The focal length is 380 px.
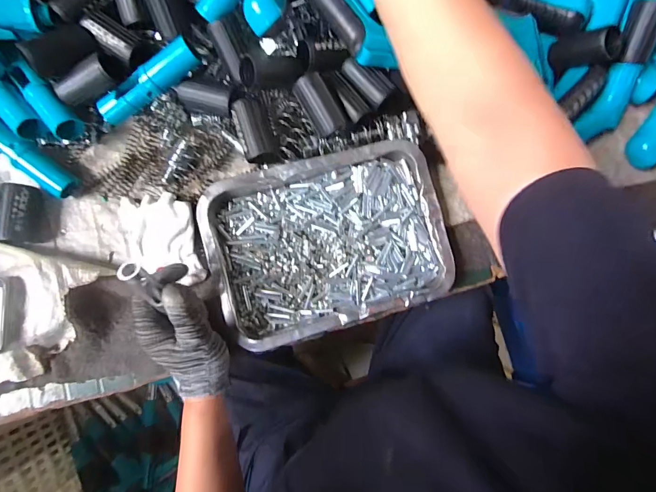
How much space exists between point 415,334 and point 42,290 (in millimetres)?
481

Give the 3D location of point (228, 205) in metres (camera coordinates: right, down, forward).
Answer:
(-0.112, -0.046, 0.426)

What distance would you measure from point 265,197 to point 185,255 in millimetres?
110

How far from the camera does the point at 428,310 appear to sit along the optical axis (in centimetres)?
56.6

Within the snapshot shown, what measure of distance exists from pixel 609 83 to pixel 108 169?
1.962 feet

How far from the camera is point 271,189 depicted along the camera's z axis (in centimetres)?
43.0

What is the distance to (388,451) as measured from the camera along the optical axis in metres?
0.304

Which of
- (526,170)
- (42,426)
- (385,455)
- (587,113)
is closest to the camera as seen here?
(526,170)

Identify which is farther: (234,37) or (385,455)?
(234,37)

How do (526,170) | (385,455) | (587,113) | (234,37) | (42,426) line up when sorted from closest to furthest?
(526,170)
(385,455)
(234,37)
(587,113)
(42,426)

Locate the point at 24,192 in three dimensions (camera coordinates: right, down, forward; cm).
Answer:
(-33.4, -5.9, 41.4)

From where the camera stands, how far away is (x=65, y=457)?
3.562 feet

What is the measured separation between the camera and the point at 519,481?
0.728 feet

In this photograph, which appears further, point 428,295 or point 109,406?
point 109,406

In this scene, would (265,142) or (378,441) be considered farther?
(265,142)

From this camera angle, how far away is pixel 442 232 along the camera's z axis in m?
0.428

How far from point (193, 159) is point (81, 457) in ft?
3.493

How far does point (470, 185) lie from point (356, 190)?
0.492ft

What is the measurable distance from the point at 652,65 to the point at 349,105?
1.220ft

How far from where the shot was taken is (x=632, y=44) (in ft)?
1.368

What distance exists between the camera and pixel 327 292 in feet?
1.413

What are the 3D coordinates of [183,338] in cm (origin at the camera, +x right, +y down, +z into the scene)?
(-13.4, 8.6, 34.9)

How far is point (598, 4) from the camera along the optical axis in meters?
0.438
